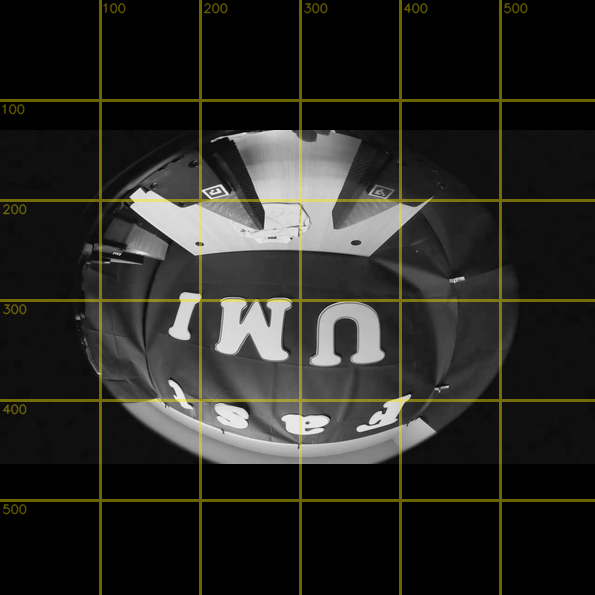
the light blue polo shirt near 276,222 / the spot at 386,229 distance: 47cm
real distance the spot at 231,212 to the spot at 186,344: 85cm
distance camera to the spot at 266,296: 66cm
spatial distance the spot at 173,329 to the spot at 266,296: 63cm
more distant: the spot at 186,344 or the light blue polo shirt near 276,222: the spot at 186,344
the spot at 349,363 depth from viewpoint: 56cm
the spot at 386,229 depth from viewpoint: 51cm
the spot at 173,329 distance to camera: 62cm
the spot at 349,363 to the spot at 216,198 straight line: 71cm
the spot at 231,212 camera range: 10cm
